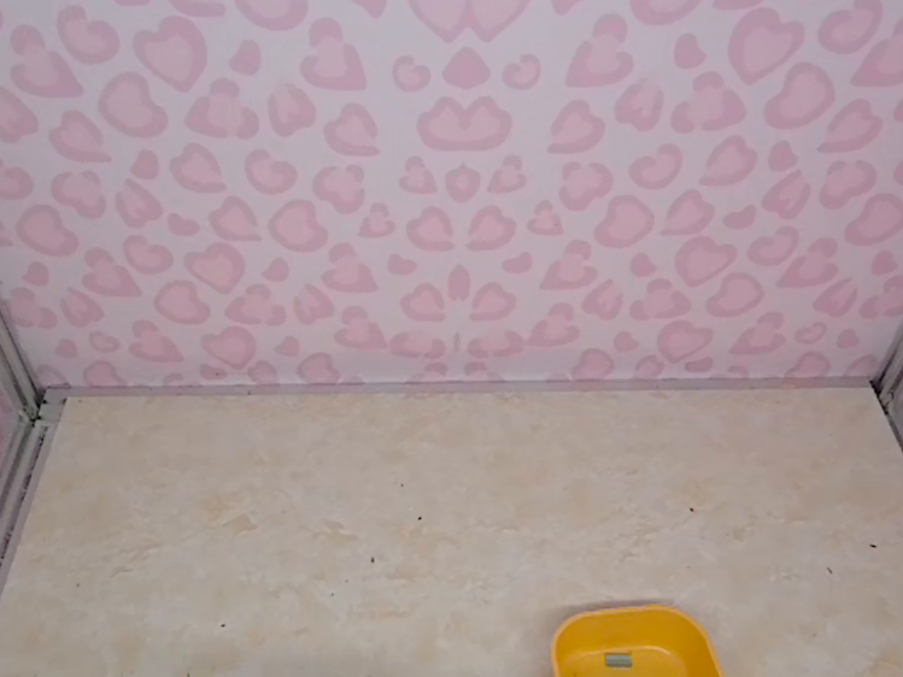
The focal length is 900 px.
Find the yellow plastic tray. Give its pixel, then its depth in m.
(656, 673), 0.962 m
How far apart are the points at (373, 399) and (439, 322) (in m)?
0.14
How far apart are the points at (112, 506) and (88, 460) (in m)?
0.08
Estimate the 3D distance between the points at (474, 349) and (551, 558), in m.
0.32
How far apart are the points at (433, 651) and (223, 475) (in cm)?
36.3
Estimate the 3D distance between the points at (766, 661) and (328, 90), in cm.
77.2
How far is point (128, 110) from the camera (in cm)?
96.4
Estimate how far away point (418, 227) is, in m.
1.08
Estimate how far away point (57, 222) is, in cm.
107.2
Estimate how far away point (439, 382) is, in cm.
126.2
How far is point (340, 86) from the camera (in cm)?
95.2
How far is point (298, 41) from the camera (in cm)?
92.0
